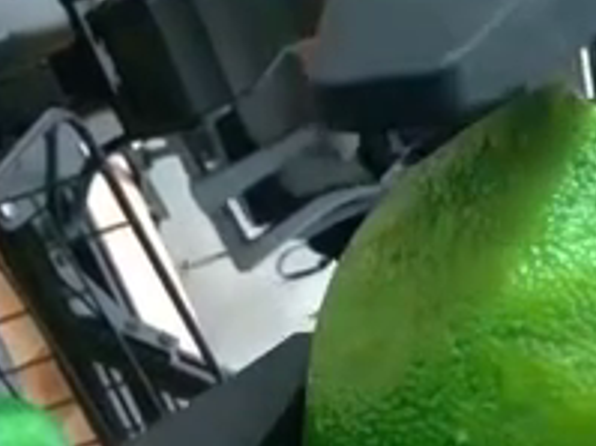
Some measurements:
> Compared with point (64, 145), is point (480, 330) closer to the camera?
Yep
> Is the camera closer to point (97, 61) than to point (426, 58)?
Nope
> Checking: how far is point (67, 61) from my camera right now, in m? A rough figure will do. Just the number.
0.53
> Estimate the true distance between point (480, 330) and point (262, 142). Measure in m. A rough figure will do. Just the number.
0.46
